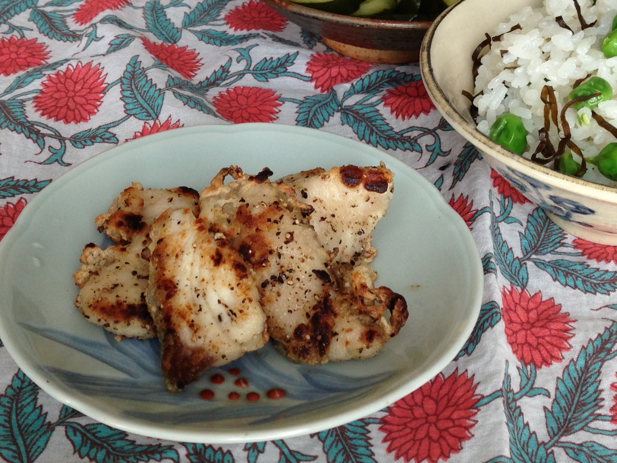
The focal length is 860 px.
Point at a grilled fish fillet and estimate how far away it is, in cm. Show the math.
Pixel: (296, 271)
Edge pixels: (218, 173), (366, 356)
Size in pixels = sqrt((366 - 218)**2 + (356 - 173)**2) = 235 px
Actual size ~ 9.0 cm
Depth = focal length * actual size / size in pixels = 860 * 9.0 / 235 = 32.9 cm
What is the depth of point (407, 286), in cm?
35.8
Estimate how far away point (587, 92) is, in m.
0.37
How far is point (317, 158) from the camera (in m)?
0.40
